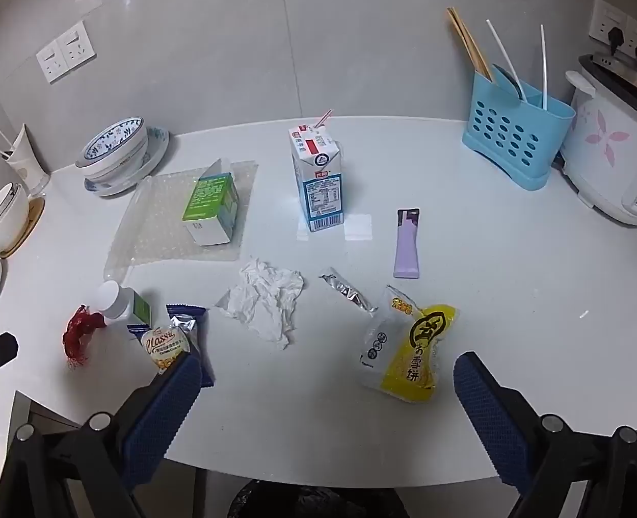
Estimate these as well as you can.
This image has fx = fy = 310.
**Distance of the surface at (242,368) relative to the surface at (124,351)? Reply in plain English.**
approx 15.6 centimeters

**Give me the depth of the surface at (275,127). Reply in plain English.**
I'd say 53.4 centimeters.

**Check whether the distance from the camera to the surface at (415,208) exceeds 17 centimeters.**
Yes

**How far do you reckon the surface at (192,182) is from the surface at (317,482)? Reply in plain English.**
Close to 43.2 centimeters.

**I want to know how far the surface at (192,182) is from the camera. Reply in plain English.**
Looks like 45.1 centimeters.

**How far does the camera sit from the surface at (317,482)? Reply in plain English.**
Looks like 21.6 centimeters.

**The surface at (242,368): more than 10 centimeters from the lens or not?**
Yes

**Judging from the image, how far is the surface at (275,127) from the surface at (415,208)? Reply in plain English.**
Best guess: 30.7 centimeters.

